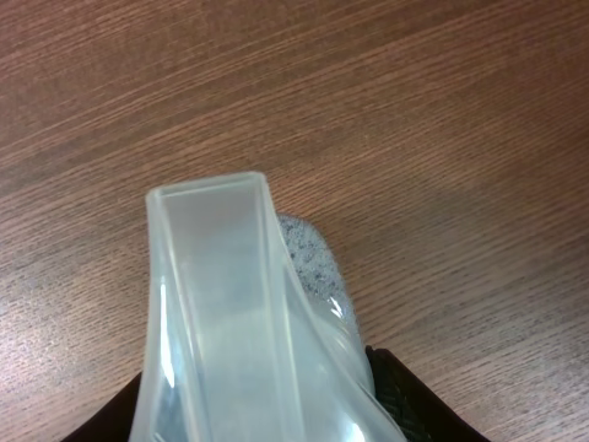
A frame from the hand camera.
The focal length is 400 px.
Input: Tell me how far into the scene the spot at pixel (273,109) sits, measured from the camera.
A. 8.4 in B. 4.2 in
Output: A.
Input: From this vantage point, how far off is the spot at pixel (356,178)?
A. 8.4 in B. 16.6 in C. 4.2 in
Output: A.
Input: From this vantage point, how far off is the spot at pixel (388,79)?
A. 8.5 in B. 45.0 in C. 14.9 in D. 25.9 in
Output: A.
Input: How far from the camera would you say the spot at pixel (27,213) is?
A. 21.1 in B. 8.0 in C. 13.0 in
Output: B.
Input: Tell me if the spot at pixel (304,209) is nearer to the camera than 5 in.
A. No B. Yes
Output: A.
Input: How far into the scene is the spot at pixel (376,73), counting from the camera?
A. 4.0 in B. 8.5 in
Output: B.
